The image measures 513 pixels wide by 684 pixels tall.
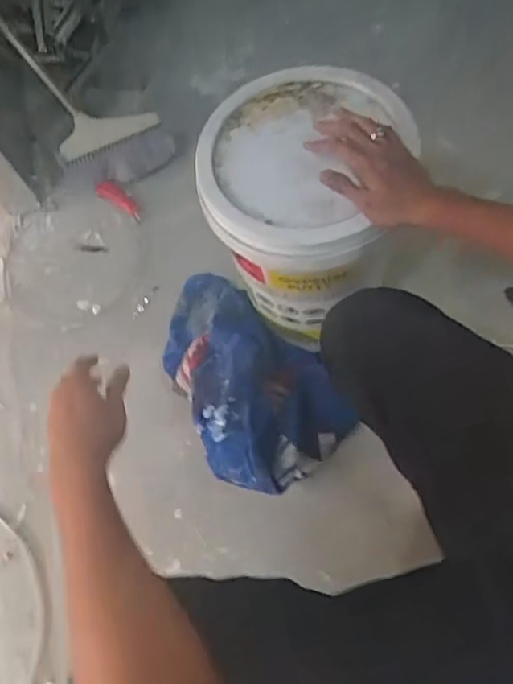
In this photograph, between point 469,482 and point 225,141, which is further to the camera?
point 225,141

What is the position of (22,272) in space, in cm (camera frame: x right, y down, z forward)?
(-46.7, -13.9, 107.7)

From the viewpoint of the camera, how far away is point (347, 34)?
1.067m

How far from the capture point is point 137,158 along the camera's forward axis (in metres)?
1.113

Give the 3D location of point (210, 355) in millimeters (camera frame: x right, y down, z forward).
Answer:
(-78, 23, 914)

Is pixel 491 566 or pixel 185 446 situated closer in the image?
pixel 491 566

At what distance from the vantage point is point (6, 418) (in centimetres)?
105.3

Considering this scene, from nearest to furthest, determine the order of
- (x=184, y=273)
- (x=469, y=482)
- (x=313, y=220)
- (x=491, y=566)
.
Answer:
(x=491, y=566) → (x=469, y=482) → (x=313, y=220) → (x=184, y=273)

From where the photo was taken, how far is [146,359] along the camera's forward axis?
1051mm

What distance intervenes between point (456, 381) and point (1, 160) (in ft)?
3.238

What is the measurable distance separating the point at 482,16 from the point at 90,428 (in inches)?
44.26

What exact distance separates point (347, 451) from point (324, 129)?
0.513 m

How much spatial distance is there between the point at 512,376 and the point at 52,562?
2.576ft

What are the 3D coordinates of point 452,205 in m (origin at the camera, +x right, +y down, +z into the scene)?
(0.226, -0.157, 0.621)

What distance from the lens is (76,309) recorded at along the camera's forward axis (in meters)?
1.115

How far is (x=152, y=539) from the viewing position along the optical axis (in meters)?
0.899

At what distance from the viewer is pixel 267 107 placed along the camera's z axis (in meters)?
0.736

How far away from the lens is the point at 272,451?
2.797ft

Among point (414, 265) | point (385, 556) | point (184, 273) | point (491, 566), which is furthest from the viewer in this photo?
point (184, 273)

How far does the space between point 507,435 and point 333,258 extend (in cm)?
28.8

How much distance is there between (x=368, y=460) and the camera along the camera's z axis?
90.6cm

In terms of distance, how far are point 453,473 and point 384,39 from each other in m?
0.892

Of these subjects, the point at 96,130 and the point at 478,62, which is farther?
the point at 478,62
